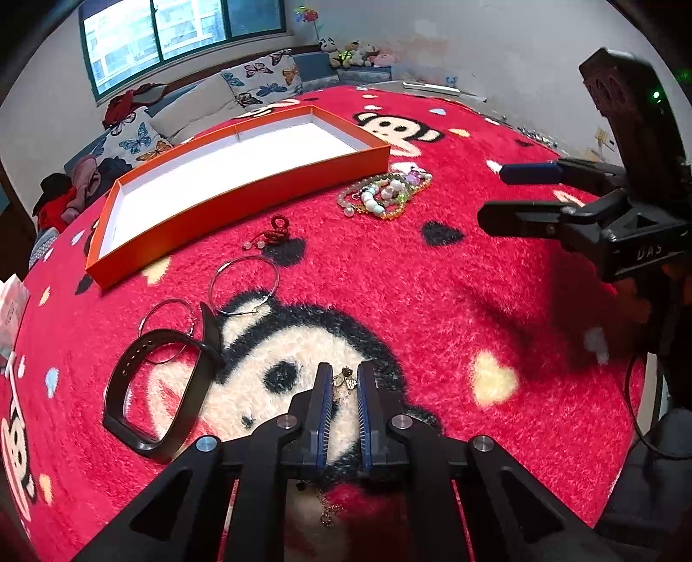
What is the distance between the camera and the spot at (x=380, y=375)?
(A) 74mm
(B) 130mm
B
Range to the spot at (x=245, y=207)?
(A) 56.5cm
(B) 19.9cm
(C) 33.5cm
B
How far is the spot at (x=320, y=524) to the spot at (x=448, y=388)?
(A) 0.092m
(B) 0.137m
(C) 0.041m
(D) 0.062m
A
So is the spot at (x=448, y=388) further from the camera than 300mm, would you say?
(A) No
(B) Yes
A
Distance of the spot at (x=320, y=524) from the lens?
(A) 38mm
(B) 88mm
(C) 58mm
B
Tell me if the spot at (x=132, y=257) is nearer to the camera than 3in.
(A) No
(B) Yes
A
